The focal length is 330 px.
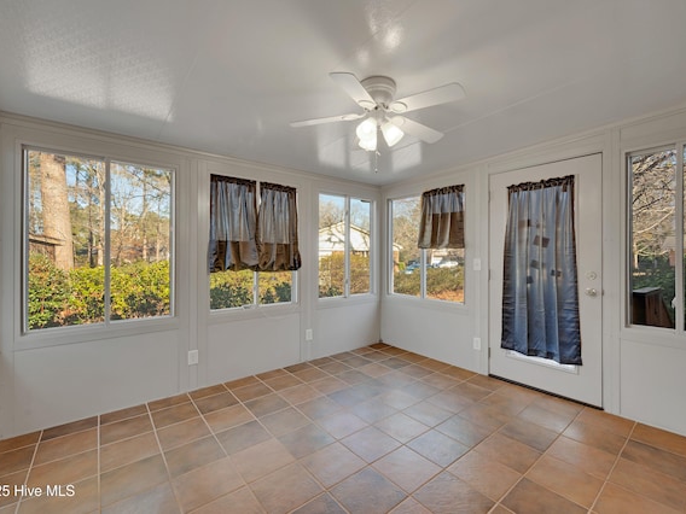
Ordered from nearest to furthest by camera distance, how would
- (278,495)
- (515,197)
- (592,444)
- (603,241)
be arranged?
(278,495)
(592,444)
(603,241)
(515,197)

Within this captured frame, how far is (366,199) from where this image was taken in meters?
4.64

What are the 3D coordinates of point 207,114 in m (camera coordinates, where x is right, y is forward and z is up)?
(-0.97, 2.42, 1.03)

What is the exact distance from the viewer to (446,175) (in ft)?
12.7

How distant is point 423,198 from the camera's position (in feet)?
13.6

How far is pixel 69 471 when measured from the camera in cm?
207

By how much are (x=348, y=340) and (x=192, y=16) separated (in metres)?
3.74

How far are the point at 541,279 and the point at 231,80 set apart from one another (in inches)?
117

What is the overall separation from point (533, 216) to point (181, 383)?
366cm

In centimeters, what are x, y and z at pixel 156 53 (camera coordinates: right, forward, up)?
(-93, 170, 102)

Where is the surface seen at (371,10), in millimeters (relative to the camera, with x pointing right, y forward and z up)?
(120, 1360, 1015)

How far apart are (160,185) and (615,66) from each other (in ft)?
11.3

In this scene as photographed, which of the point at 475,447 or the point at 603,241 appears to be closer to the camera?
the point at 475,447

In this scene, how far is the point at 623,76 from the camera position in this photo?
184 cm

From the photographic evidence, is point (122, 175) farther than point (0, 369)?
Yes

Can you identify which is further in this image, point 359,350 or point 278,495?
point 359,350

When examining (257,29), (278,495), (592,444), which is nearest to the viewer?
(257,29)

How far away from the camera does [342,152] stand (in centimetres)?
325

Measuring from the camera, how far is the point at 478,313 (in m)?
3.54

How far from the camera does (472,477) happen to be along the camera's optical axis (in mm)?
1939

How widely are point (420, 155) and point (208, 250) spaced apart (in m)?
2.32

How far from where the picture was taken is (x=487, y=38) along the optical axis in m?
1.52

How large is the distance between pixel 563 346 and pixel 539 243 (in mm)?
943
